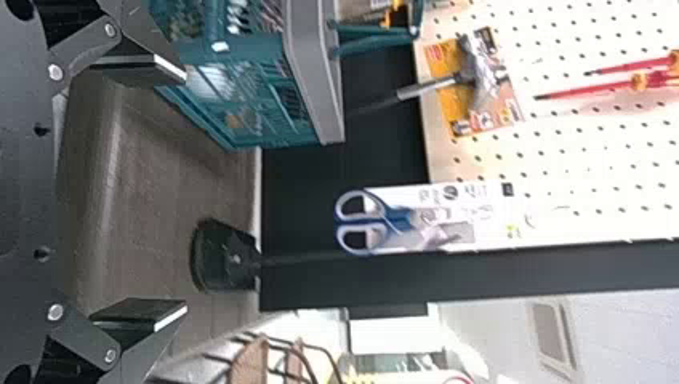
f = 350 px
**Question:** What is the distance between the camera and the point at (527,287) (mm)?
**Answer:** 466 mm

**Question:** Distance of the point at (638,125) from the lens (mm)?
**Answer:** 475 mm

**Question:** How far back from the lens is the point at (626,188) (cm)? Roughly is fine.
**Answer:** 46 cm

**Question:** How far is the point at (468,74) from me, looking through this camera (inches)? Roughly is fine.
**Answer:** 17 in

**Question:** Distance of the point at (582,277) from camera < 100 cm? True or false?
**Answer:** true

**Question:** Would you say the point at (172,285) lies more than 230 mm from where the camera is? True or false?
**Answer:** true

